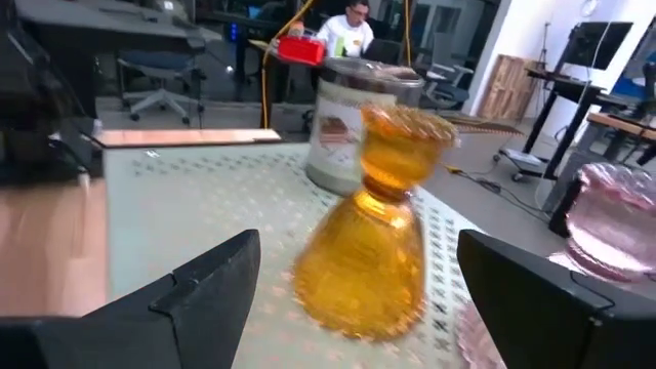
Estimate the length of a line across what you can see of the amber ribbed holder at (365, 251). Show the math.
Actual size ≈ 10.2 cm
Opposite edges: (349, 337), (392, 106)
Size in the image = √((392 - 349)² + (337 - 106)²) = 235 px
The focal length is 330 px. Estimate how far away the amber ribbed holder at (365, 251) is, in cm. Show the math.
Depth = focal length · actual size / size in the image = 330 · 10.2 / 235 = 14.3 cm
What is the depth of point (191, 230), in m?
0.186
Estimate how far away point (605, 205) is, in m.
0.114
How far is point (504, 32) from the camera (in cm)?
411.3
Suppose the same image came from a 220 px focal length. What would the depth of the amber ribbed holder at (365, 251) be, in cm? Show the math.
Depth = focal length · actual size / size in the image = 220 · 10.2 / 235 = 9.5 cm
